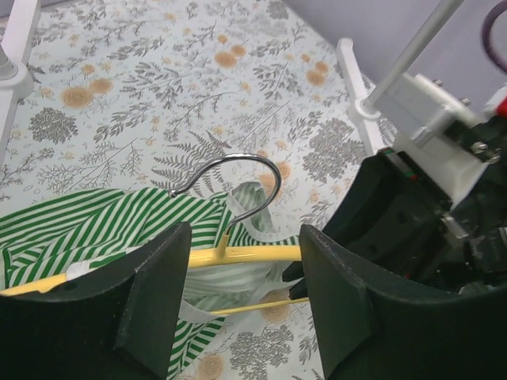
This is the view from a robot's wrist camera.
Should the end effector go left or right so it's aligned with the striped fabric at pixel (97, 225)? Answer in a sentence.
Relative to the end effector, the striped fabric falls on the left.
What is the remaining forward travel for the fingers to reach the striped fabric? A rough figure will do. Answer in a sentence.
The remaining forward travel before the fingers are even with the striped fabric is 11 centimeters.
